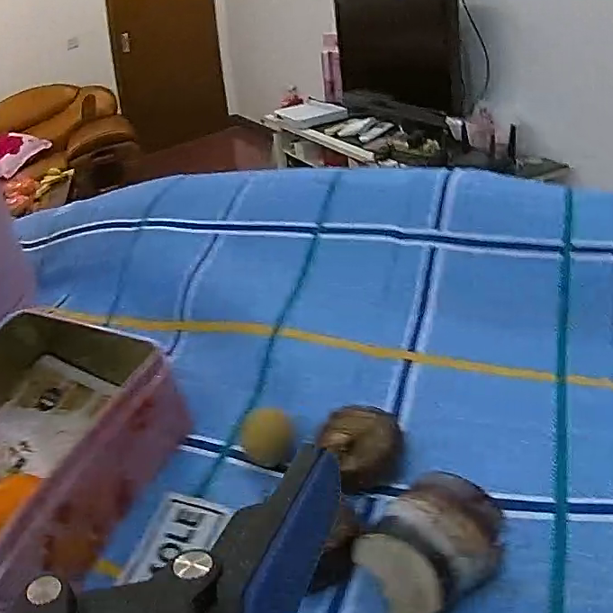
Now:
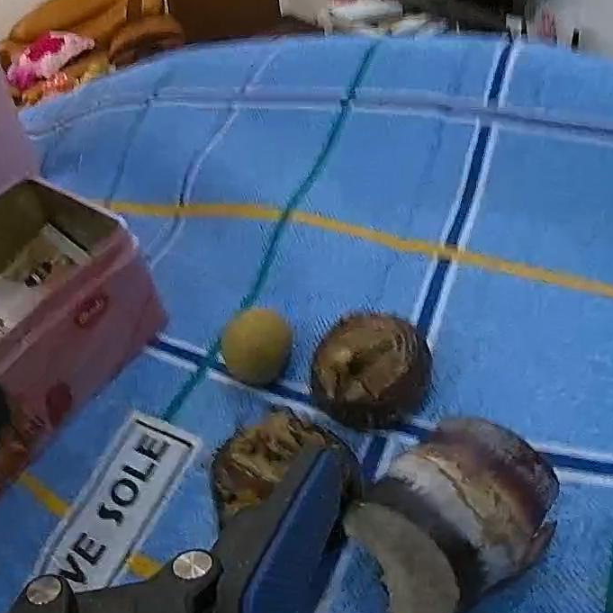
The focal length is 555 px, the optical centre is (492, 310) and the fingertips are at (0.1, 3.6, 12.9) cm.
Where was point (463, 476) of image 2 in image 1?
[437, 510]
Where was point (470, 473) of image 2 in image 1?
[442, 508]
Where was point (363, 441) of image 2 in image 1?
[358, 501]
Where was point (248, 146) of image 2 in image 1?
[235, 270]
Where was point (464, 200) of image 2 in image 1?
[419, 311]
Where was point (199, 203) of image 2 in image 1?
[199, 321]
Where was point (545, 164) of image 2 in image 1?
[484, 276]
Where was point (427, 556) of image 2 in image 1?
[416, 568]
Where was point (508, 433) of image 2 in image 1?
[465, 481]
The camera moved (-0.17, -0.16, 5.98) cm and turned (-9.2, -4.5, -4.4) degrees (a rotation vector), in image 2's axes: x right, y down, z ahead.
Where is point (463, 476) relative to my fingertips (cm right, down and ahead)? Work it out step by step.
Match in image 1: (437, 510)
Lens distortion: too large to triangulate
Estimated depth ~ 12.0 cm
Right of the camera = (x - centre x) * depth / focal length = (463 - 492) * 12.0 / 555 = -0.6 cm
Down from the camera = (y - centre y) * depth / focal length = (476 - 310) * 12.0 / 555 = 3.6 cm
Offset = (right, down, depth) - fingertips = (-0.6, 3.6, 12.0) - (0.1, 3.6, 12.9) = (-0.7, 0.0, -0.9) cm
Between the fingers? yes
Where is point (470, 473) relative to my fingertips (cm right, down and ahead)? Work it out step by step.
Match in image 1: (442, 508)
Lens distortion: too large to triangulate
Estimated depth ~ 12.0 cm
Right of the camera = (x - centre x) * depth / focal length = (470 - 492) * 12.0 / 555 = -0.5 cm
Down from the camera = (y - centre y) * depth / focal length = (473 - 310) * 12.0 / 555 = 3.5 cm
Offset = (right, down, depth) - fingertips = (-0.5, 3.5, 12.0) - (0.1, 3.6, 12.9) = (-0.6, -0.1, -0.9) cm
Between the fingers? yes
